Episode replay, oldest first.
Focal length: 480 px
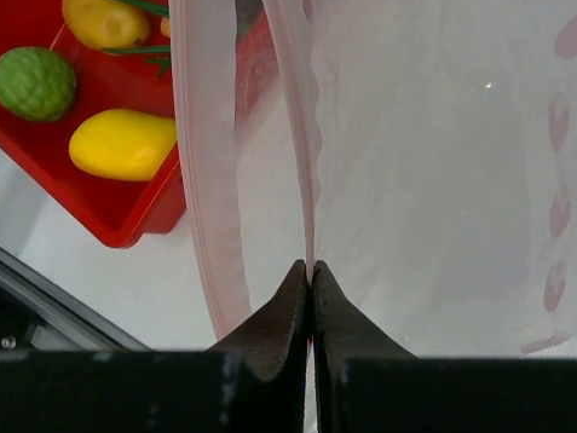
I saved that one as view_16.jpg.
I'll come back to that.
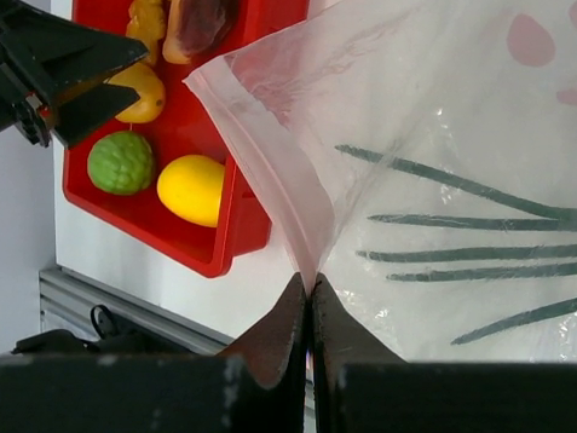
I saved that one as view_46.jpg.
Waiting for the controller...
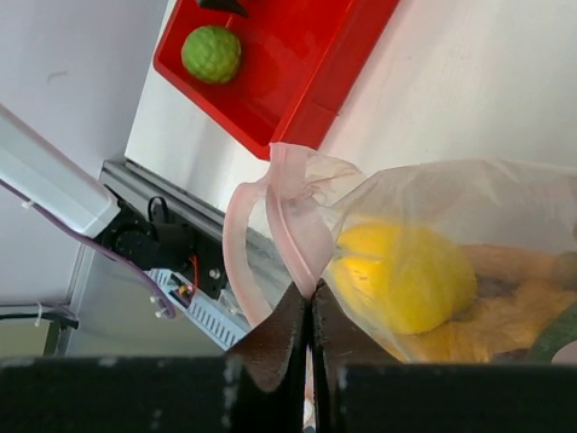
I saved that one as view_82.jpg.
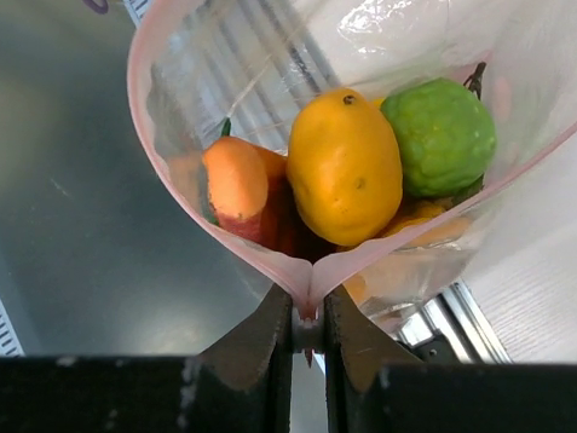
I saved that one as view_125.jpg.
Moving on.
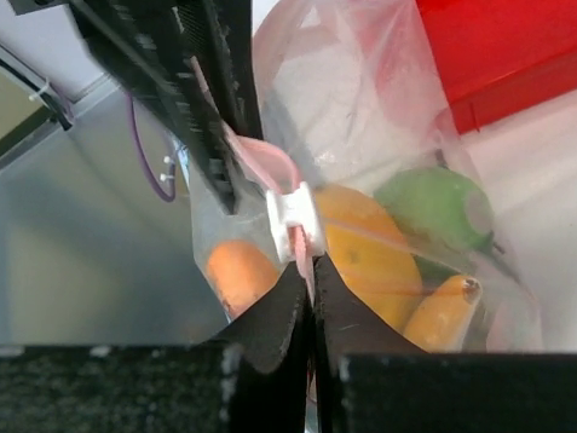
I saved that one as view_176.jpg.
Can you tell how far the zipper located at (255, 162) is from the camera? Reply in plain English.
Close to 14 centimeters.
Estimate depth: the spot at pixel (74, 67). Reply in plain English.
It's about 76 centimeters away.
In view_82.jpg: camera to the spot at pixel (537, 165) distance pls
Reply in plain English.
Approximately 37 centimeters.
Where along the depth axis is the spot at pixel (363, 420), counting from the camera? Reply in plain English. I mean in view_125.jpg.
Roughly 5 centimeters from the viewpoint.
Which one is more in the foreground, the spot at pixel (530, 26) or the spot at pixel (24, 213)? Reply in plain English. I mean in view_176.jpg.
The spot at pixel (530, 26) is nearer.
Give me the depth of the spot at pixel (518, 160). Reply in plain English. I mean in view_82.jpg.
39 centimeters or so.
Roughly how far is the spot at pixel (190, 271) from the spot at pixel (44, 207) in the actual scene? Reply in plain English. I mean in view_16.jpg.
I get 19 centimeters.
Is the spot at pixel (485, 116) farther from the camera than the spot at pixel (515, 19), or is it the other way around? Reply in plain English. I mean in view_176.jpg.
The more distant is the spot at pixel (515, 19).
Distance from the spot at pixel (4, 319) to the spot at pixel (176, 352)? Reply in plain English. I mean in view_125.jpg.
~25 centimeters
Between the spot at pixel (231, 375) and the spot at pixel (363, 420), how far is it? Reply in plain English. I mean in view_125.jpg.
Roughly 3 centimeters.
